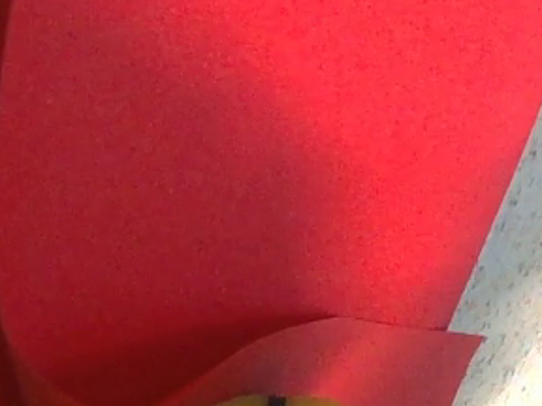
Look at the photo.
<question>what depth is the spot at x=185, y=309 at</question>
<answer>7.8 centimeters.</answer>
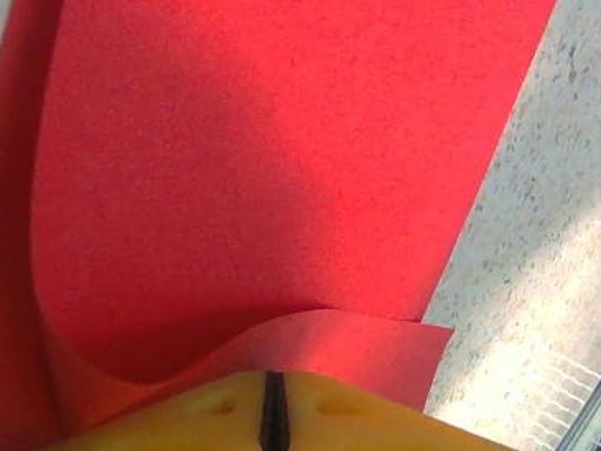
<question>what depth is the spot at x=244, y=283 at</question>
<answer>8.6 centimeters.</answer>
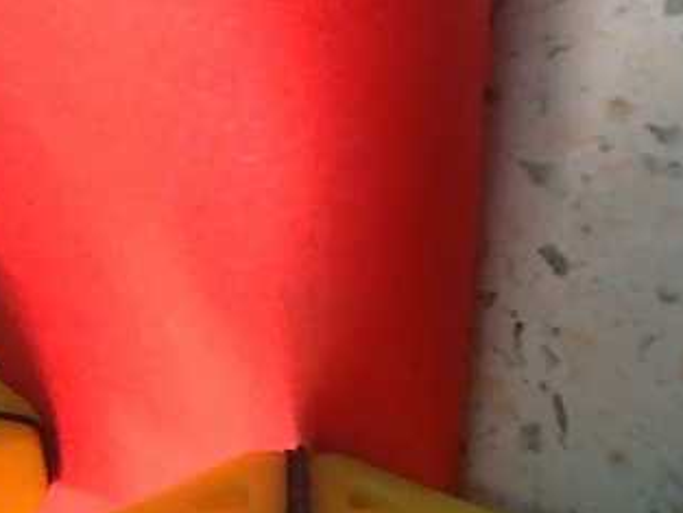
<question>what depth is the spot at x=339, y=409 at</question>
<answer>9.2 centimeters.</answer>
